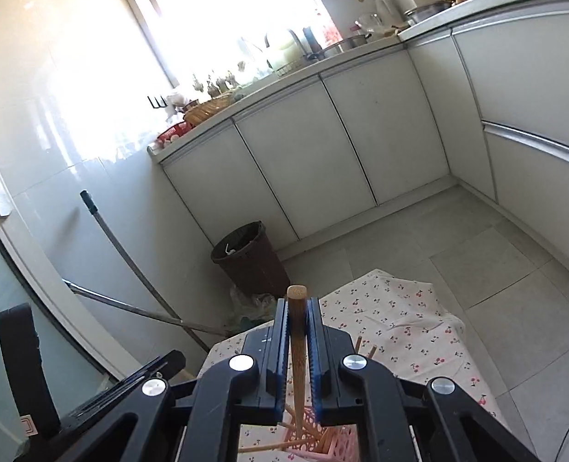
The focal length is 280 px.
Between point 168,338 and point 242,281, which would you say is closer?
point 168,338

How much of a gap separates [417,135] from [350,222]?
1.704ft

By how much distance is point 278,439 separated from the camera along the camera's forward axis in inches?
15.17

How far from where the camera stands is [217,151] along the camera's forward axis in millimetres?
1175

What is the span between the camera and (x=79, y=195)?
0.695m

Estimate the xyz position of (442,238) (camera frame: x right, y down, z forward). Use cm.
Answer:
(61.7, 2.6, 98.6)

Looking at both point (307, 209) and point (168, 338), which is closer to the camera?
point (168, 338)

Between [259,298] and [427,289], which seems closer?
[427,289]

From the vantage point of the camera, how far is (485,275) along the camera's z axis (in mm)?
727

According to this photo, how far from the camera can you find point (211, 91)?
5.094 feet

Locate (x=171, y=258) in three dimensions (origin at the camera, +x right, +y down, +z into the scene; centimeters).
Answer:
(-44.1, 10.3, 104.0)

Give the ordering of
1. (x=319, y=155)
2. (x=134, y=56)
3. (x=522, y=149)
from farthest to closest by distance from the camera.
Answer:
(x=134, y=56), (x=319, y=155), (x=522, y=149)

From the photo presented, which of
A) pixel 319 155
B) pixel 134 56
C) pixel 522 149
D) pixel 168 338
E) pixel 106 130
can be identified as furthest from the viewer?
pixel 134 56

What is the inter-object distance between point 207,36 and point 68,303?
1718 mm

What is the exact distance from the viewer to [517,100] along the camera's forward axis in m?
0.475

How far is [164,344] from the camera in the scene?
2.587 feet

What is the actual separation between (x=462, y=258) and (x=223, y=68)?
1.653 metres

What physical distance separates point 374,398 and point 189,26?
80.83 inches

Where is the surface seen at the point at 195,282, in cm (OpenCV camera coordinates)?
(-36.9, 20.9, 111.5)

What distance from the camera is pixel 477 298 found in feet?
2.230

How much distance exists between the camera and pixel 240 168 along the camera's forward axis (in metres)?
1.208

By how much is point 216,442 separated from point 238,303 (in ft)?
3.834
